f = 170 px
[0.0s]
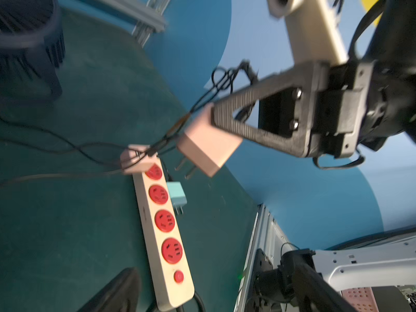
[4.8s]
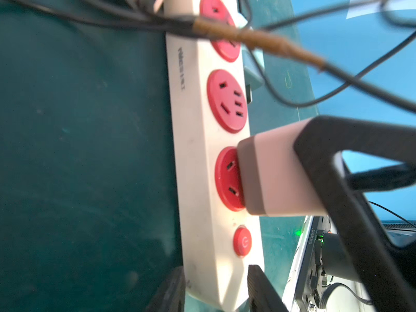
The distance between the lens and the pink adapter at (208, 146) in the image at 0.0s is 13 centimeters.
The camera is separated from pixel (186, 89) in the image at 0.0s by 60 centimeters.
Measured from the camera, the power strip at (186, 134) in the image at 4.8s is 11 centimeters away.
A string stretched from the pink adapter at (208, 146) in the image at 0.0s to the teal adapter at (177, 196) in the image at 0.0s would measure 22 centimeters.
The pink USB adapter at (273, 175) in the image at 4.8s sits 9 centimeters from the camera.
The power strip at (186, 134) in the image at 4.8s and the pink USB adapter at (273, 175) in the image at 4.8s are 6 centimeters apart.
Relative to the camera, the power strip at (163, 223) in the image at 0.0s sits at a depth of 27 centimeters.
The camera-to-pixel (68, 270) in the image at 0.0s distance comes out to 19 centimeters.
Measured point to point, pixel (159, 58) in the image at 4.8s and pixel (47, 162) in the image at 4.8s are 8 centimeters apart.
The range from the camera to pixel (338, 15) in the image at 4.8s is 32 centimeters.
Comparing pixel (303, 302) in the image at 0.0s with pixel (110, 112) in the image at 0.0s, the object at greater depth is pixel (110, 112) in the image at 0.0s.
